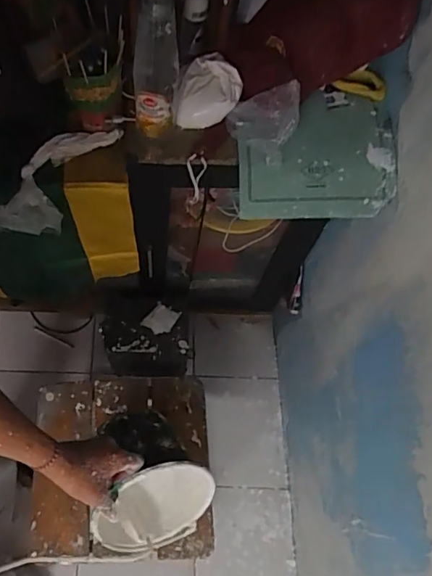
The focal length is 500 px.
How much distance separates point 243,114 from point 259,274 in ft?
1.620

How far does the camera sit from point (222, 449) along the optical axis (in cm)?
135.5

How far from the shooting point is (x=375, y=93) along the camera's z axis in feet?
2.646

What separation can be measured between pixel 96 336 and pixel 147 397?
0.578 meters

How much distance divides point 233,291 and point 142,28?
0.795 metres

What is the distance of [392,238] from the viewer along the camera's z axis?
82.3 cm

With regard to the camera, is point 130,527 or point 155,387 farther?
point 155,387

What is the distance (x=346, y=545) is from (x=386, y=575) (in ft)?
0.490

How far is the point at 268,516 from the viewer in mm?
1291

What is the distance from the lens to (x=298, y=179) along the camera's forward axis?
770 mm

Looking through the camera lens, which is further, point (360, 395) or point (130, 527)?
point (360, 395)

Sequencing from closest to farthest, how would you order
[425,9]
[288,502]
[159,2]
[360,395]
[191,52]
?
[159,2] < [425,9] < [191,52] < [360,395] < [288,502]

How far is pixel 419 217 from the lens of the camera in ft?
2.475

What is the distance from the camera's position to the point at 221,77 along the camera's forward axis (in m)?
0.758

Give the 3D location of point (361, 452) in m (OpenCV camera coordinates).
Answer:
(0.242, 0.283, 0.897)

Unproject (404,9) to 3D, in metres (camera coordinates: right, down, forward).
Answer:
(0.249, -0.380, 0.733)

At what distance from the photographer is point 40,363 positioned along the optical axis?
4.571ft

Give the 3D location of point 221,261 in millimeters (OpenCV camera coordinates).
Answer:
(5, -59, 1137)

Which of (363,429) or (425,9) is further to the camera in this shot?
(363,429)

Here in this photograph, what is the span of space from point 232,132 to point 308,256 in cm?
40.4

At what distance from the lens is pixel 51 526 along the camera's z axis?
77.6 centimetres

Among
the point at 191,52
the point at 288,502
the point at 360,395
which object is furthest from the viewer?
the point at 288,502

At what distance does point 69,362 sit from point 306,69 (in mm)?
1000
